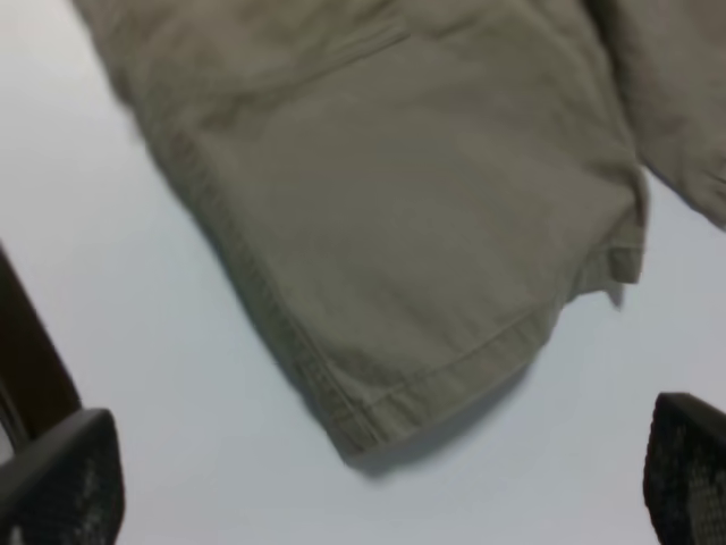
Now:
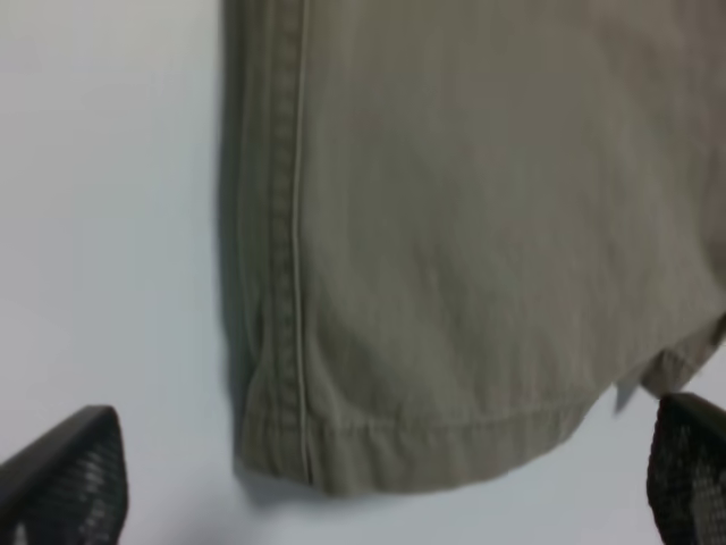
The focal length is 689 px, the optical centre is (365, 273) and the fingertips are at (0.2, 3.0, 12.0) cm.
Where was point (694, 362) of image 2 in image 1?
[637, 244]
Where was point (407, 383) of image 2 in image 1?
[398, 356]
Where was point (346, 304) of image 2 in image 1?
[337, 334]
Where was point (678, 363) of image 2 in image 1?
[626, 251]
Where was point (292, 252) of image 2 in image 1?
[290, 324]
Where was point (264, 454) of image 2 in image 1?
[348, 441]
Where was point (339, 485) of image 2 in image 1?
[390, 433]
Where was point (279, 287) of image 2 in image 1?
[296, 345]
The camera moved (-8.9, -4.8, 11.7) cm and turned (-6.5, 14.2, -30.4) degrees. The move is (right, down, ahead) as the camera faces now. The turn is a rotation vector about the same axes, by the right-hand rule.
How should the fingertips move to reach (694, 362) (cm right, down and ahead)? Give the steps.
Match in image 1: (637, 244)
Lens distortion: small
With the camera's turn undone = (637, 244) rotated by (6.5, -14.2, 30.4) degrees = (460, 263)
Disparity in x = 460 − 694 = -234 px
Pixels from centre = 460 − 365 = 95 px
Depth = (focal length × move right − pixels from centre × move ahead) / disparity = (689 × (-8.9) − 95 × 11.7) / (-234) = (-6132.1 − 1111.5) / (-234) = -7243.6 / (-234) = 31.0 cm
Right of the camera ≈ 14.6 cm
Down from the camera ≈ 4.0 cm
From the fingertips = (right, down, depth) − fingertips = (14.6, 4.0, 31.0) − (0.2, 3.0, 12.0) = (14.4, 1.0, 19.0) cm
If I closed now, would that point be between the fingertips? no
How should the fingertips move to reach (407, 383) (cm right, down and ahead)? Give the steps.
Match in image 1: (398, 356)
Lens distortion: small
With the camera's turn undone = (398, 356) rotated by (6.5, -14.2, 30.4) degrees = (206, 242)
Disparity in x = 206 − 407 = -201 px
Pixels from centre = 206 − 365 = -159 px
Depth = (focal length × move right − pixels from centre × move ahead) / disparity = (689 × (-8.9) − (-159) × 11.7) / (-201) = (-6132.1 − (-1860.3)) / (-201) = -4271.8 / (-201) = 21.3 cm
Right of the camera = (x − centre x) × depth / focal length = (407 − 365) × 21.3 / 689 = 1.3 cm
Down from the camera = (y − centre y) × depth / focal length = (383 − 273) × 21.3 / 689 = 3.4 cm
From the fingertips = (right, down, depth) − fingertips = (1.3, 3.4, 21.3) − (0.2, 3.0, 12.0) = (1.1, 0.4, 9.3) cm
If I closed now, would that point be between the fingertips? no
